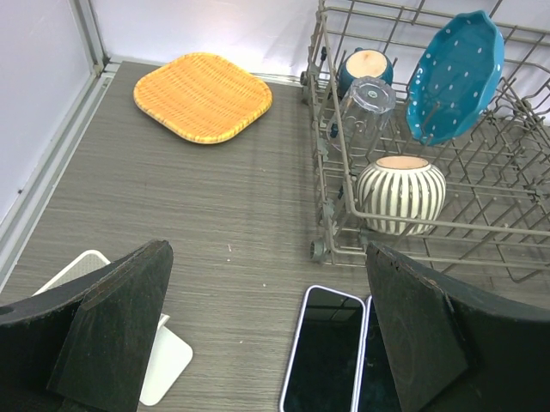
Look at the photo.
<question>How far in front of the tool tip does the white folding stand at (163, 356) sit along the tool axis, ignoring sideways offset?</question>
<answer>Approx. 0.9in.</answer>
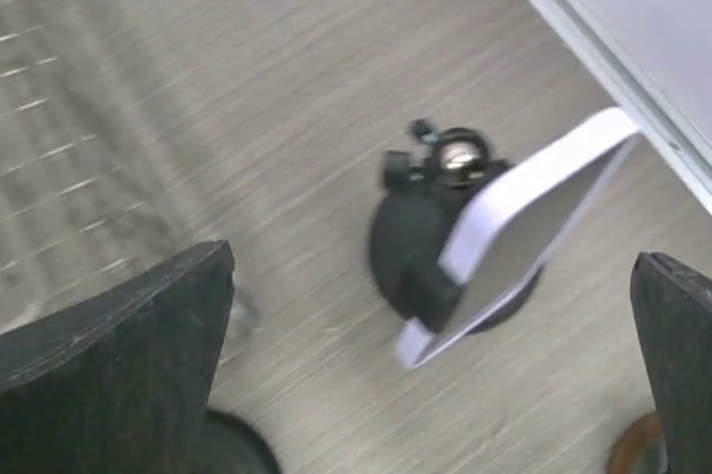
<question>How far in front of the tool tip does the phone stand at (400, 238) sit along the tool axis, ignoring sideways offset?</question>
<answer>Approx. 6.7in.</answer>
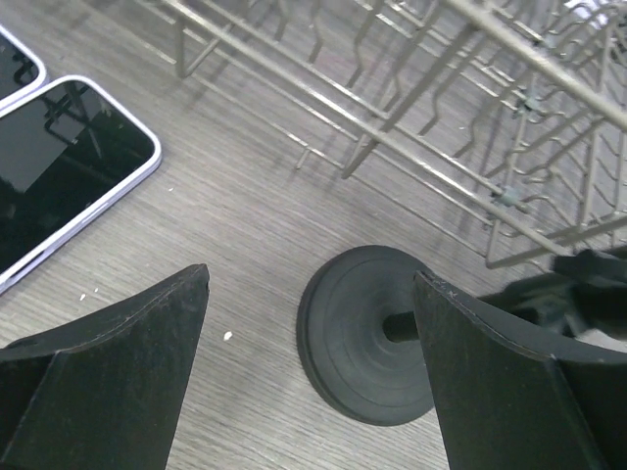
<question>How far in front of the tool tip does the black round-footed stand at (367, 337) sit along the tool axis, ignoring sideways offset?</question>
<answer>Approx. 1.0in.</answer>
